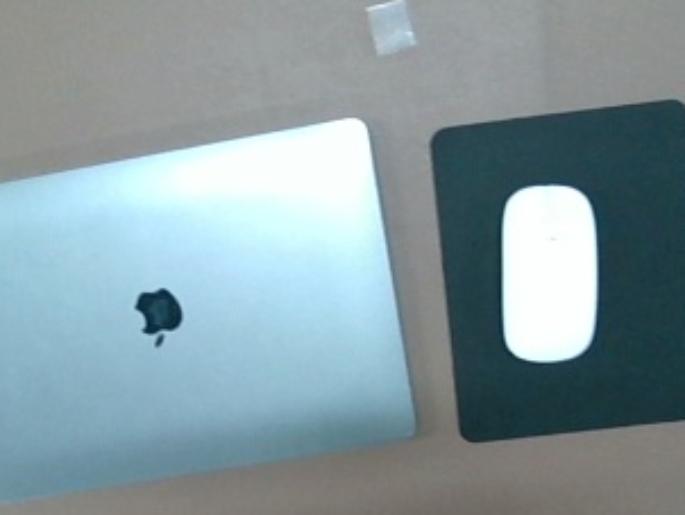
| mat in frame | Yes. |
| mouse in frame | Yes. |
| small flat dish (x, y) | Small flat dish not visible. |
